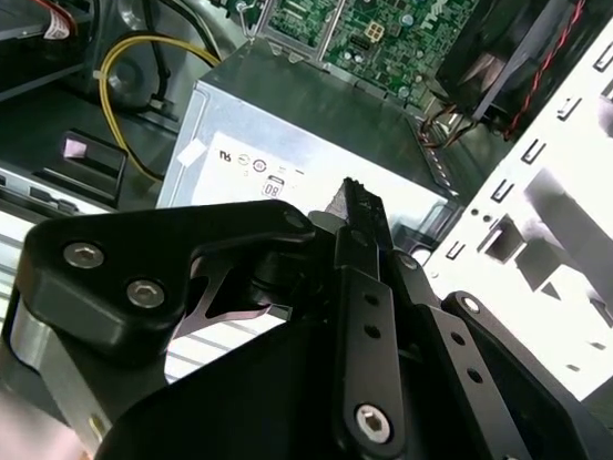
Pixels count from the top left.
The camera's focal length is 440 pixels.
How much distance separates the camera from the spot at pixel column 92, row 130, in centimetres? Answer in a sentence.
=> From the lens, the spot at pixel column 92, row 130 is about 31.3 centimetres away.
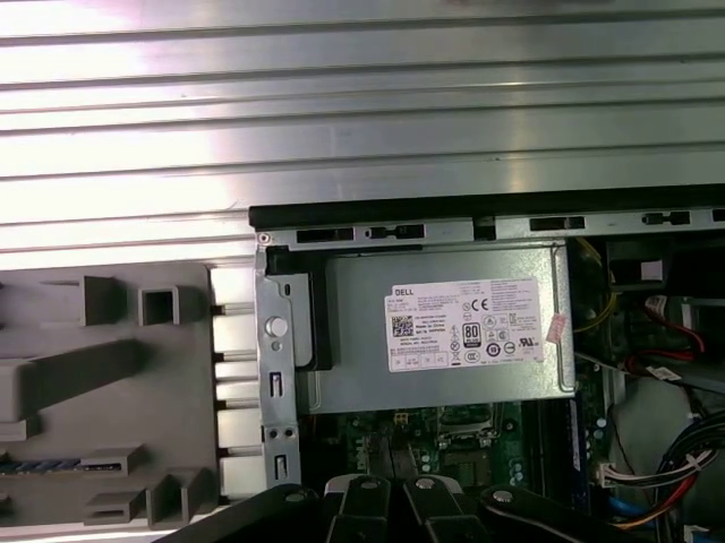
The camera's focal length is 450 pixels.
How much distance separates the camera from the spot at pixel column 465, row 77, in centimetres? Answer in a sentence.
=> From the lens, the spot at pixel column 465, row 77 is about 38.9 centimetres away.
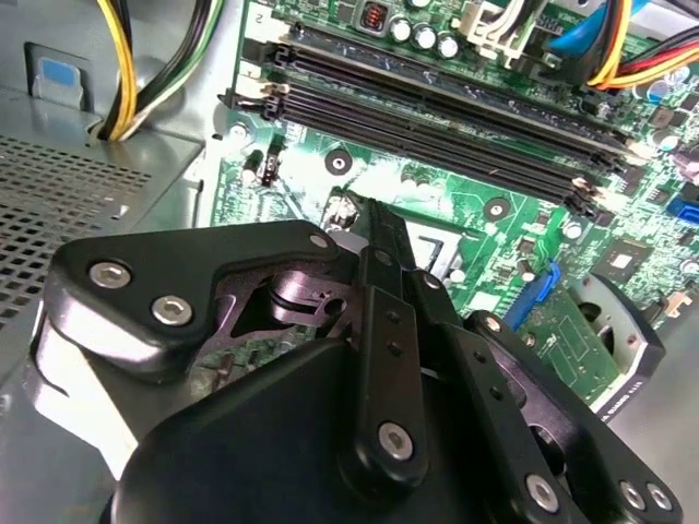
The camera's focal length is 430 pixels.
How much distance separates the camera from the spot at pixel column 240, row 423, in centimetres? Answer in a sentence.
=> From the lens, the spot at pixel column 240, row 423 is about 6.4 centimetres away.
